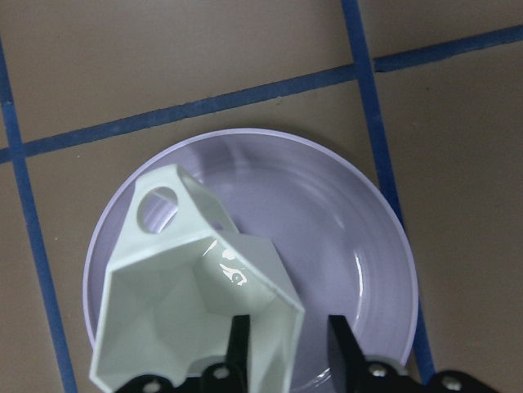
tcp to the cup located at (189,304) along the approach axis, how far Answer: Approximately 57 mm.
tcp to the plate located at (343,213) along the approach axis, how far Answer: Approximately 73 mm.
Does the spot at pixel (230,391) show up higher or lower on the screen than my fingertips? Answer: The spot at pixel (230,391) is lower in the frame.
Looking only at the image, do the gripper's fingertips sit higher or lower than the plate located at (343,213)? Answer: The gripper's fingertips are lower in the image.
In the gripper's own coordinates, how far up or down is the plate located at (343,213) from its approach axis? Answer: Move the gripper 41 mm up.
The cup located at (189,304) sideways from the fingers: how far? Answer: Best guess: 55 mm to the left.
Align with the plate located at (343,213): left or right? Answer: Hmm, right.
